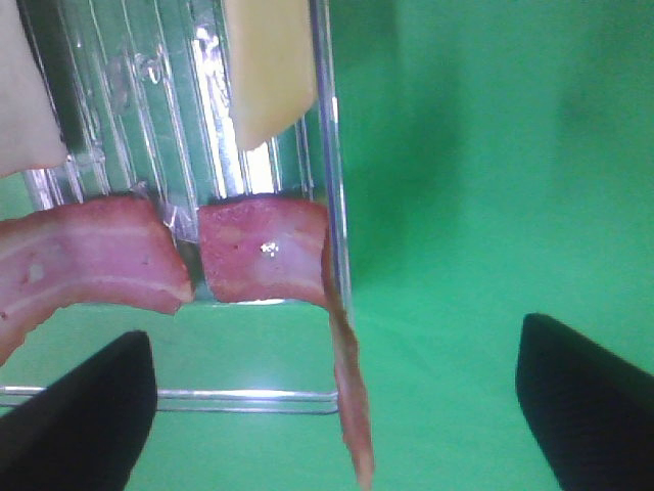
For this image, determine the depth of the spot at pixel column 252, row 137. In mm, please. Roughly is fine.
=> 98
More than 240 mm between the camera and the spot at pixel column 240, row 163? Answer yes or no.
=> no
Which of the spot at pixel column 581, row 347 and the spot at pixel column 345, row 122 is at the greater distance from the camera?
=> spot at pixel column 345, row 122
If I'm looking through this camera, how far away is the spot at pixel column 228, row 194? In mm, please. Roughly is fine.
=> 188
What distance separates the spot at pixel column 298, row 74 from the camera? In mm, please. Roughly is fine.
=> 105
